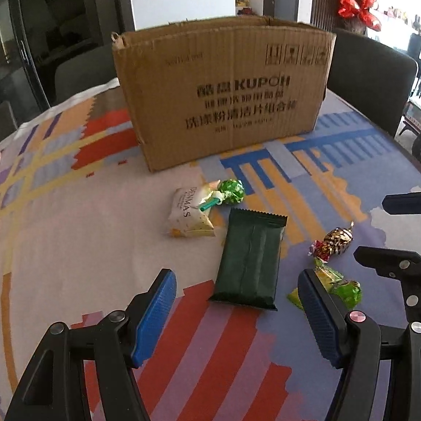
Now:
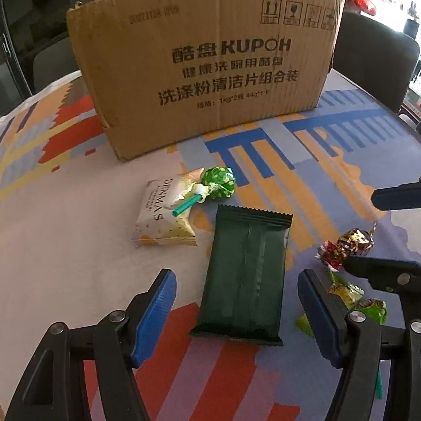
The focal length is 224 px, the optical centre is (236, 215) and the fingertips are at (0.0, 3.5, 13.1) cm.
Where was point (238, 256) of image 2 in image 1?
[245, 246]
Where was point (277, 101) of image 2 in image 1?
[279, 127]
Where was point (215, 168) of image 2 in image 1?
[229, 180]
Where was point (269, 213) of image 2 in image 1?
[269, 215]
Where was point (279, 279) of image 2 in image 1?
[275, 263]
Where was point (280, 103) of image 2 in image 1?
[281, 128]
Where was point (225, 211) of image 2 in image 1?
[235, 213]
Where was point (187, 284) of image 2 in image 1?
[206, 266]
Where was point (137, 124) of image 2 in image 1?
[168, 143]
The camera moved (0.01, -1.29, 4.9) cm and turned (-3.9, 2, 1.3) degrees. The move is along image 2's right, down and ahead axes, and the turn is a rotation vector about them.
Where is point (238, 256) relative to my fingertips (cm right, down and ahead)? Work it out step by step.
In image 1: (245, 246)
Lens distortion: small
With the camera's turn undone = (245, 246) rotated by (3.9, -2, -1.3) degrees = (238, 230)
Parallax in y = 230 − 256 = -26 px
Pixels from centre = 230 − 215 = 15 px
Depth = (focal length × move down − pixels from centre × move ahead) / parallax = (224 × (-1.29) − 15 × 4.9) / (-26) = (-288.96 − 73.5) / (-26) = -362.46 / (-26) = 13.9 cm
Right of the camera = (x − centre x) × depth / focal length = (238 − 236) × 13.9 / 224 = 0.1 cm
Down from the camera = (y − centre y) × depth / focal length = (256 − 215) × 13.9 / 224 = 2.5 cm
From the fingertips = (right, down, depth) − fingertips = (0.1, 2.5, 13.9) − (0.0, 3.5, 13.1) = (0.1, -1.0, 0.8) cm
If I closed now, would that point be between the fingertips? maybe
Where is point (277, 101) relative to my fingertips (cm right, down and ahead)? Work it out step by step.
In image 1: (279, 127)
Lens distortion: too large to triangulate
Depth ≈ 20.4 cm
Right of the camera ≈ 4.1 cm
Down from the camera ≈ -11.5 cm
From the fingertips = (right, down, depth) − fingertips = (4.1, -11.5, 20.4) − (0.0, 3.5, 13.1) = (4.1, -15.0, 7.3) cm
If I closed now, would that point be between the fingertips? no
